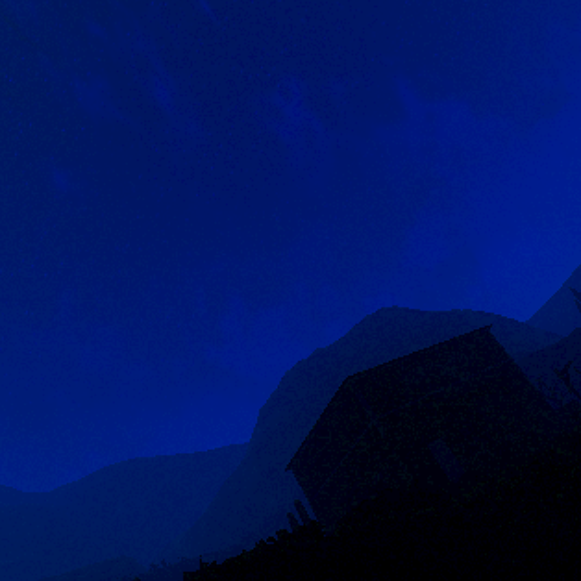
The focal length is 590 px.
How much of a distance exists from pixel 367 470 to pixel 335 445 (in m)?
2.24

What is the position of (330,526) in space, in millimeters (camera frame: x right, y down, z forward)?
(2151, 11306, 30621)

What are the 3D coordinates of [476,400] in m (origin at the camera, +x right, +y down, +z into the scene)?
(9.11, 5.26, 28.79)

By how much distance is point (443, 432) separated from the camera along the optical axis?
26.8 meters

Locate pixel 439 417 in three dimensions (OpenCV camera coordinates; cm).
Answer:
(625, 515, 2480)

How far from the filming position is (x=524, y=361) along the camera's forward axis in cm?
4860

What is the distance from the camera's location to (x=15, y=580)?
87678 mm

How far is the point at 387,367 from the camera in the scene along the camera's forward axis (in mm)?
28350

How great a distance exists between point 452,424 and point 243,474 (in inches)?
2031

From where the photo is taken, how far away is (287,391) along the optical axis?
8126cm

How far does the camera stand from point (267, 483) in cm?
6908

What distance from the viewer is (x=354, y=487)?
92.9 feet

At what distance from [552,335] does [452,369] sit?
48.4 meters

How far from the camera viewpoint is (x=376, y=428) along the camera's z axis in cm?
2618

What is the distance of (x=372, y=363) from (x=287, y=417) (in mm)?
12563

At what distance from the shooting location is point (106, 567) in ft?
220
